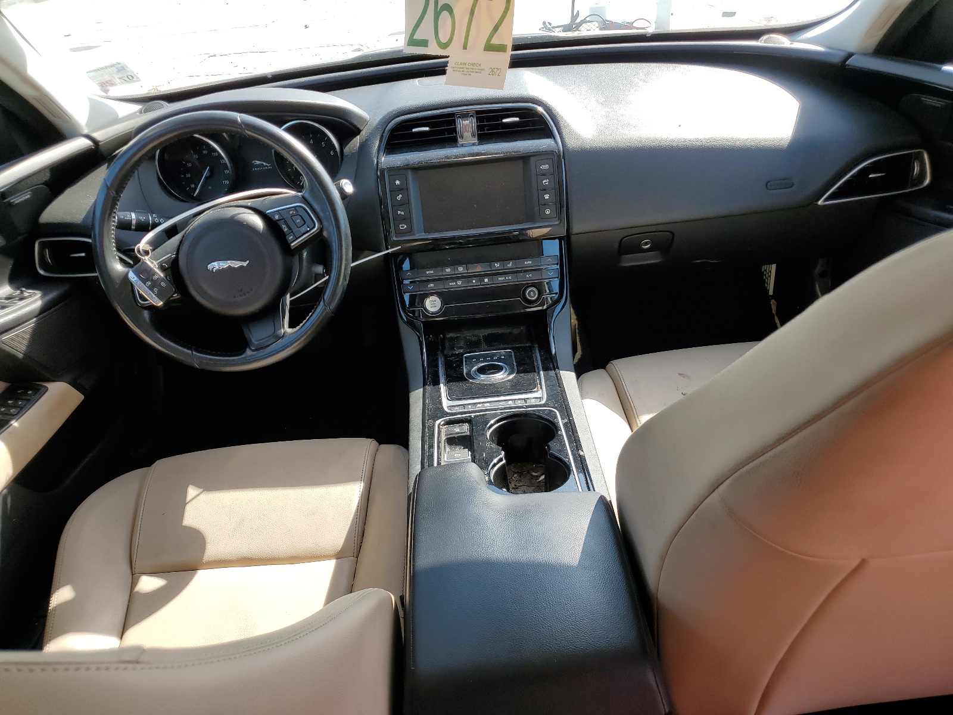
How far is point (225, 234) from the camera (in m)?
1.009
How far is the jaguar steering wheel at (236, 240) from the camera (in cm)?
105.4
